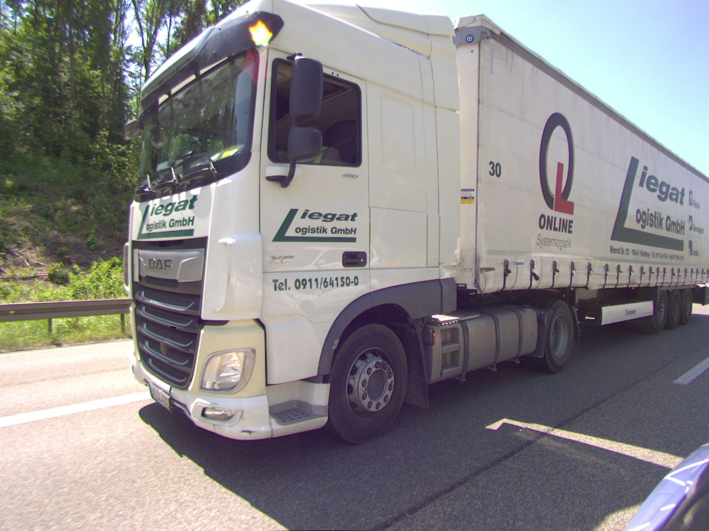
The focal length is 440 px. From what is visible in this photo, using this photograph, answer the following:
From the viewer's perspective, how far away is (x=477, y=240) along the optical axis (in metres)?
4.86

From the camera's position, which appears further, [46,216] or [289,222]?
[46,216]

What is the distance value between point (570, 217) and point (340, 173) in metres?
4.27

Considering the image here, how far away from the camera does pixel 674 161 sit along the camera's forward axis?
10.2m

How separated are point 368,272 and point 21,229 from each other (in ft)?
72.6

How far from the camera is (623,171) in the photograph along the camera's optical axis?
25.8 ft

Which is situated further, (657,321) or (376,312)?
(657,321)

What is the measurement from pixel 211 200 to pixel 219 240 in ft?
1.16

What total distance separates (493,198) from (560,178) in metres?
1.80

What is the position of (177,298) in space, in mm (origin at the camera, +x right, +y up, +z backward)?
(-1672, -299, -4069)

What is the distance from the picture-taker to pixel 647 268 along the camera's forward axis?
28.8ft

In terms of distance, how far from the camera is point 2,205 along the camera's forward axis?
21.0 meters

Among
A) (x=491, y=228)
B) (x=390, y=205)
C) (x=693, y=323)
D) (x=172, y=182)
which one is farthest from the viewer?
(x=693, y=323)

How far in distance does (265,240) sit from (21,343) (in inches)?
289

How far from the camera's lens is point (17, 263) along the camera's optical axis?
1693 centimetres

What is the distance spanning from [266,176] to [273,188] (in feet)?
0.31

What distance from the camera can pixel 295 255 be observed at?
315 cm

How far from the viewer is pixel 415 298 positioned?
397 centimetres

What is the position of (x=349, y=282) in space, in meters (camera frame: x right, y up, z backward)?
(-0.04, -0.13, -3.41)

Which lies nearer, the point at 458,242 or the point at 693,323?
the point at 458,242

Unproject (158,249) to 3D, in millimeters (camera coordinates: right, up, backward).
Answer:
(-2034, 158, -4442)

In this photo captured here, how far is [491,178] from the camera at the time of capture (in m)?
4.89

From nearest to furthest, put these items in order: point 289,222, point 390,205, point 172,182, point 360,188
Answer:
1. point 289,222
2. point 360,188
3. point 390,205
4. point 172,182
